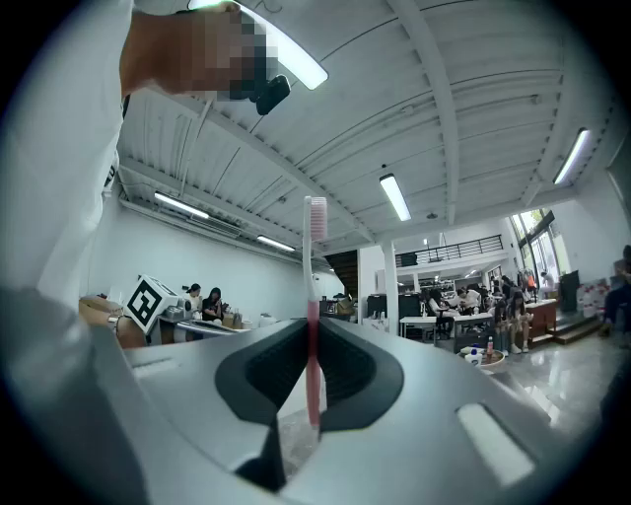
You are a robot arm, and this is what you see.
Operator: For this image, determine the depth of the surface at (247,233).
Robot: about 4.02 meters
Operator: For this image, determine the depth of the surface at (357,192).
Robot: about 2.37 meters
Operator: For this image, determine the depth of the surface at (213,234).
Robot: about 3.56 meters
Operator: For this image, determine the depth of the surface at (239,266).
Robot: about 4.34 meters
Operator: For this image, determine the depth of the surface at (180,194).
Robot: about 2.14 meters
Operator: For this image, determine the depth of the surface at (287,137).
Robot: about 1.49 meters
Operator: Tell me the distance between the camera and the surface at (437,198).
Robot: about 2.21 meters
